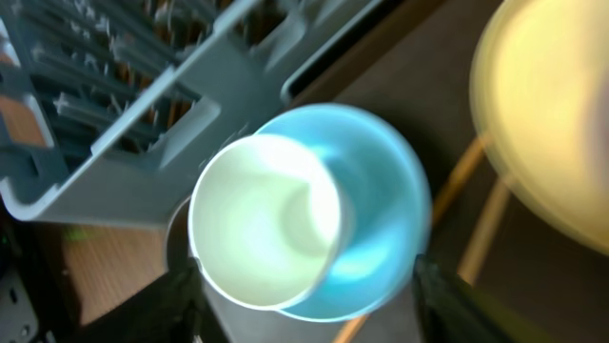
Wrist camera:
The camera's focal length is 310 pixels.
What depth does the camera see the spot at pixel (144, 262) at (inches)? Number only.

10.2

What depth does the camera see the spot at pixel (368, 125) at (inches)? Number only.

6.7

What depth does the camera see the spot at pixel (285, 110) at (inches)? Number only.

8.9

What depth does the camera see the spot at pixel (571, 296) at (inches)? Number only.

6.5

